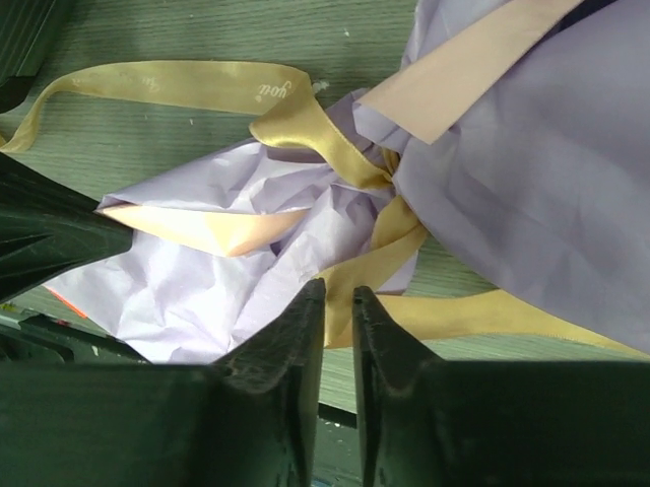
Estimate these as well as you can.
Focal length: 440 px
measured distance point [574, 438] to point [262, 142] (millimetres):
150
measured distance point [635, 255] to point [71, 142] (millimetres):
326
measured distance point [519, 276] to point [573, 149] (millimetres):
37
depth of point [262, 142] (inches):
6.5
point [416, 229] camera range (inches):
6.3
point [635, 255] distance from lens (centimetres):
10.0
